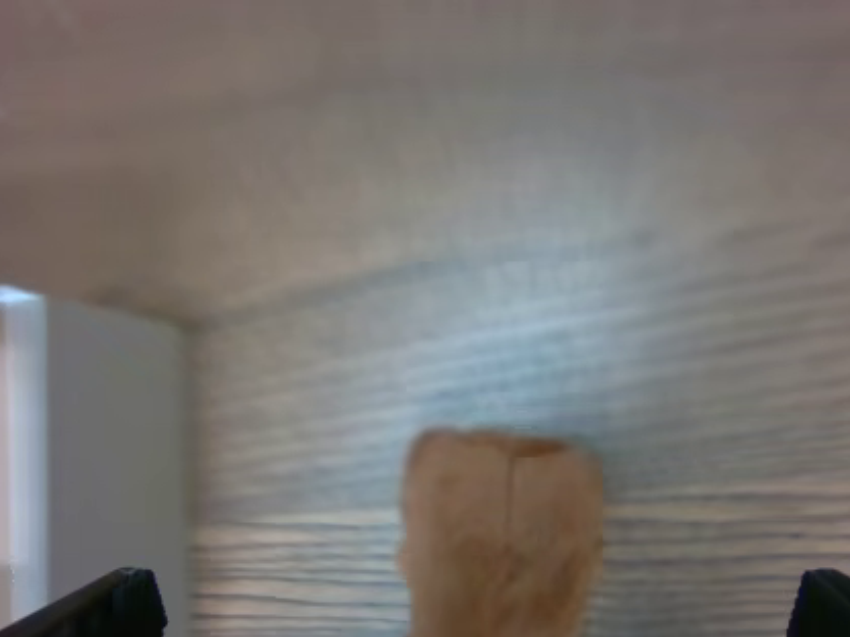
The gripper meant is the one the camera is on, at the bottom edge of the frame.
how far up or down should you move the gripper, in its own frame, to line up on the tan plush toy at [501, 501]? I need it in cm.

The gripper should go 6.8 centimeters down.

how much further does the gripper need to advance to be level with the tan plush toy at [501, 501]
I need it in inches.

Roughly 4.7 inches ahead of the tips.

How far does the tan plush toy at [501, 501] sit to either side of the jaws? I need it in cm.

Best guess: 1.2 centimeters to the right.

